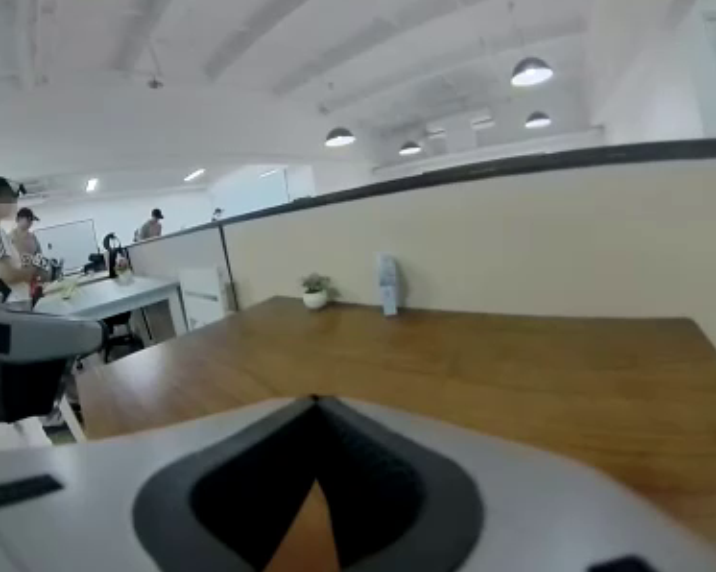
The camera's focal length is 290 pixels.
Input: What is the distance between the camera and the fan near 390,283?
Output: Roughly 59.7 cm.
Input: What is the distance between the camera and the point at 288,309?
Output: Roughly 74.8 cm.
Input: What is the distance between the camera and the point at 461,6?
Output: Roughly 264.2 cm.
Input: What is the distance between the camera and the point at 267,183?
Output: Roughly 507.8 cm.
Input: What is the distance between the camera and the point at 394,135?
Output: Roughly 567.4 cm.
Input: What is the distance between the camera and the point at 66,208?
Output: Roughly 317.2 cm.
